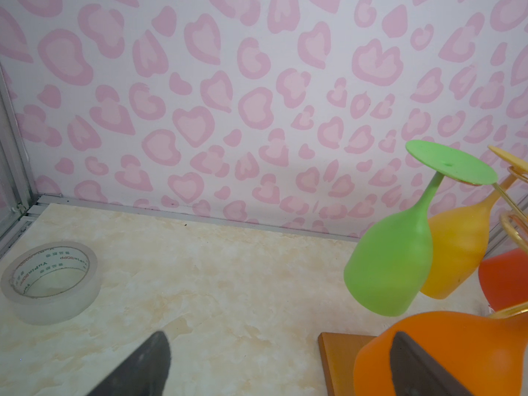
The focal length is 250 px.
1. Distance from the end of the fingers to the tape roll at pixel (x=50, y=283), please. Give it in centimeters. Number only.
44
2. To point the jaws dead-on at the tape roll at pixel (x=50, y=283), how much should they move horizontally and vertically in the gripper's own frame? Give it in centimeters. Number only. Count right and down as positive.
-33, 18
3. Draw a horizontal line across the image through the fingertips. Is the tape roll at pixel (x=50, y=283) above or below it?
above
